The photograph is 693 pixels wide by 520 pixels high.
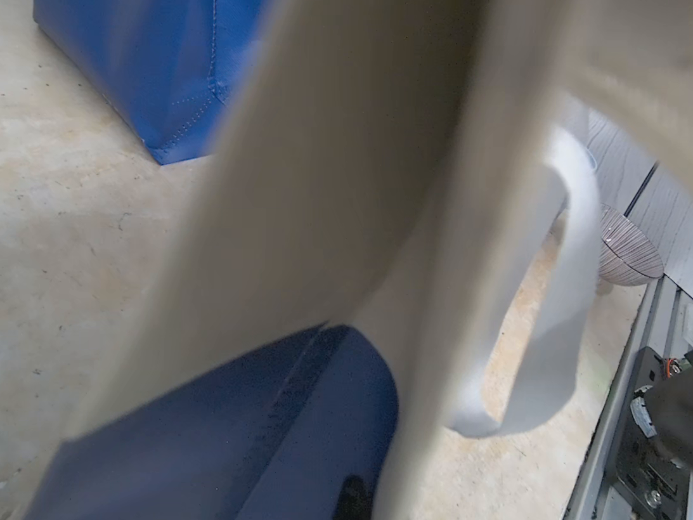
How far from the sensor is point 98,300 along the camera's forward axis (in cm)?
25.7

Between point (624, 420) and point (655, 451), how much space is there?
3.3 cm

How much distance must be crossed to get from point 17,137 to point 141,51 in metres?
0.102

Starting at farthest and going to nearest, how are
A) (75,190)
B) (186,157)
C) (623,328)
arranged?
1. (623,328)
2. (186,157)
3. (75,190)

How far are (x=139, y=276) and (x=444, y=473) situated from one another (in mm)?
234

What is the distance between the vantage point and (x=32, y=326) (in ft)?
0.770

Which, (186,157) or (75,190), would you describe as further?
(186,157)

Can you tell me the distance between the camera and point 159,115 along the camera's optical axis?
314 mm

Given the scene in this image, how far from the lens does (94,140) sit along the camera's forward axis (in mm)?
323

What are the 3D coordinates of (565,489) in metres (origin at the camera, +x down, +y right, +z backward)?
(0.162, 0.167, -0.324)

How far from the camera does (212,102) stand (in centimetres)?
34.0

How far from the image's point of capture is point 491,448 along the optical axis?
1.042 ft

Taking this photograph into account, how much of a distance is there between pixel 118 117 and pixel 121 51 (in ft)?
0.216

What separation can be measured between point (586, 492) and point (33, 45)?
0.552m

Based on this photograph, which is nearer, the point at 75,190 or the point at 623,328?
the point at 75,190

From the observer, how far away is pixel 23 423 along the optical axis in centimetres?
20.9

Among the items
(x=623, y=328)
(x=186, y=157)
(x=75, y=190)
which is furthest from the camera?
(x=623, y=328)

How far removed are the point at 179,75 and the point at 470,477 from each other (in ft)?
1.085

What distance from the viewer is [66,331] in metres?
0.240

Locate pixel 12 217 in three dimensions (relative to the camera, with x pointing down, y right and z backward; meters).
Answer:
(-0.024, -0.201, -0.263)

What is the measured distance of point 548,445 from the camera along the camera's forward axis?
1.117ft

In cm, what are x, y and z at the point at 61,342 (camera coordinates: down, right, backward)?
(4.2, -15.3, -23.6)
